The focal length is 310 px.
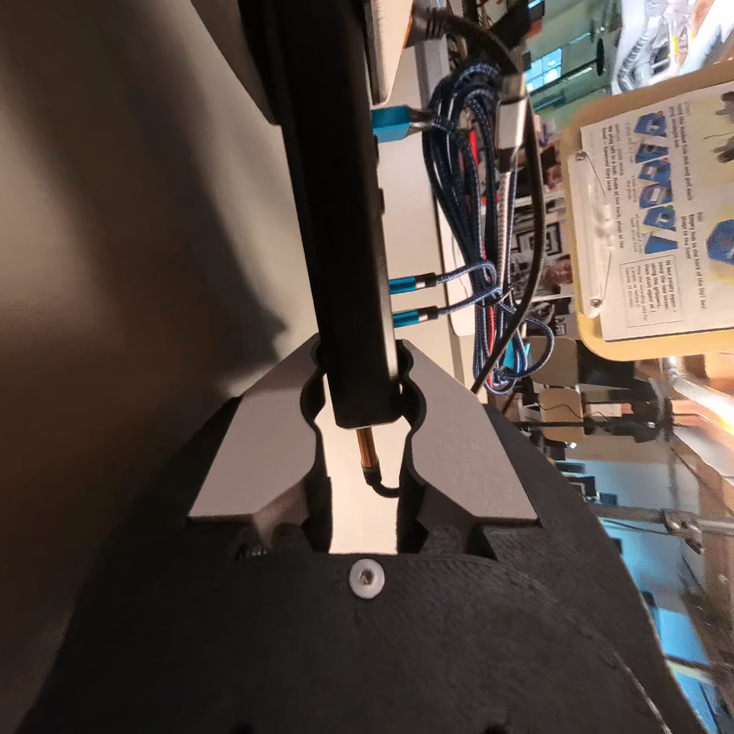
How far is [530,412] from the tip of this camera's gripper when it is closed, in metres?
2.037

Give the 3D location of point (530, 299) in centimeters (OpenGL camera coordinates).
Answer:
(7.3, 3.0, -13.8)

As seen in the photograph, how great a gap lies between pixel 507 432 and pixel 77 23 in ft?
0.559

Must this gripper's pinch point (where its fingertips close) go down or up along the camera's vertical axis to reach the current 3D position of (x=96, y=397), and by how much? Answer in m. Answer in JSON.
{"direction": "down", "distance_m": 0.022}

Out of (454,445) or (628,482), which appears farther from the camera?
(628,482)

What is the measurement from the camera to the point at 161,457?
0.323ft

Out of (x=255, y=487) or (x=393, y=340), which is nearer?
(x=255, y=487)

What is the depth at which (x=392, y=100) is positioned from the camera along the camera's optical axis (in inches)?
11.52

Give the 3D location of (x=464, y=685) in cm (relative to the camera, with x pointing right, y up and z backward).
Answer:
(1.3, -4.2, -4.1)

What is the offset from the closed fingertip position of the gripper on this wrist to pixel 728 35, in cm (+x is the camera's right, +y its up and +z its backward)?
(330.1, 301.0, -265.7)

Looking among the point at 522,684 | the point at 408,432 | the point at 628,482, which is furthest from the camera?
the point at 628,482

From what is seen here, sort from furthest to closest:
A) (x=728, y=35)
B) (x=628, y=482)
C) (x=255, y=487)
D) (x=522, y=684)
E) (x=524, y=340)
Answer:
(x=628, y=482)
(x=728, y=35)
(x=524, y=340)
(x=255, y=487)
(x=522, y=684)

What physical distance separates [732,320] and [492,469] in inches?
19.29

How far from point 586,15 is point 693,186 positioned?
23.038ft

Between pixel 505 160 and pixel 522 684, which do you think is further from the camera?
pixel 505 160

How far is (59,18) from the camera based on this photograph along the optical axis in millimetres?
86

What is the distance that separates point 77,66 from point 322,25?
7.4 cm

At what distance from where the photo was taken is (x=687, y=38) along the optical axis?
4110 millimetres

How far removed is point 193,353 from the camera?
0.361ft

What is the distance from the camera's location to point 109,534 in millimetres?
85

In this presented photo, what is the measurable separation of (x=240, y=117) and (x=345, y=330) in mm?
119

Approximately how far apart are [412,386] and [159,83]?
13.8 centimetres

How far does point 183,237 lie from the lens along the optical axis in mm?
111

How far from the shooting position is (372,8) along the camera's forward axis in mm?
74

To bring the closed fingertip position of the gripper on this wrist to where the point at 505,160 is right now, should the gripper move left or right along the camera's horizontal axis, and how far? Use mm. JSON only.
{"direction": "right", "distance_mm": 53}

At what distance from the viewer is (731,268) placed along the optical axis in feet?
1.171

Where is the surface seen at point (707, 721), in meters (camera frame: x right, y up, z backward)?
(4.739, -4.947, -4.292)
